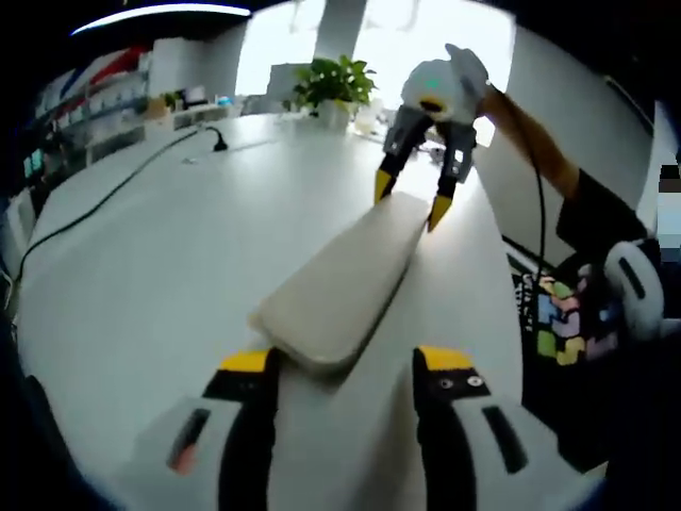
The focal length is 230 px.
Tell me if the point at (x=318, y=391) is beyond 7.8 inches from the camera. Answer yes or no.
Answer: No
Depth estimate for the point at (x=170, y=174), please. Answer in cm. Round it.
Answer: About 29 centimeters
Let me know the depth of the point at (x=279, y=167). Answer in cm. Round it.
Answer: About 36 centimeters
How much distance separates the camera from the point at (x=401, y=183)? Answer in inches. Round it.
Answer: About 16 inches
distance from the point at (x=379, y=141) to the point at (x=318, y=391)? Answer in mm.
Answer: About 843 millimeters
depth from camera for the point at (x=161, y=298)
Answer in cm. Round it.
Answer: About 12 centimeters
